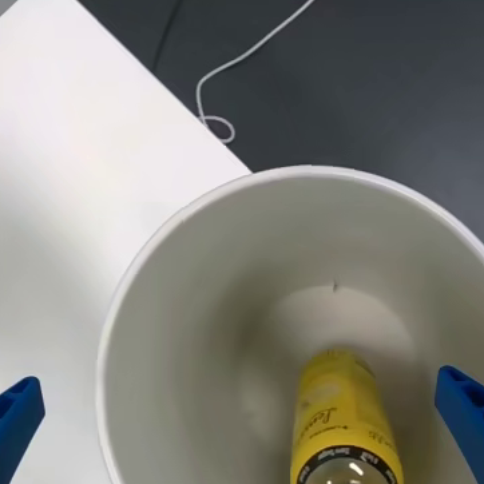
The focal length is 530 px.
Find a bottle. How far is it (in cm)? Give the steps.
Pixel: (346, 467)
Edge pixels: (290, 478), (394, 448)
Size in pixels = sqrt((394 - 290)**2 + (478 - 448)**2) = 108 px
True size ~ 6.0 cm
Distance from the camera = focal length * true size / size in pixels = 530 * 6.0 / 108 = 29.4 cm
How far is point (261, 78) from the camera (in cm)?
140.2
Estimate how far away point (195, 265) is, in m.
0.322
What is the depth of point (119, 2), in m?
1.582
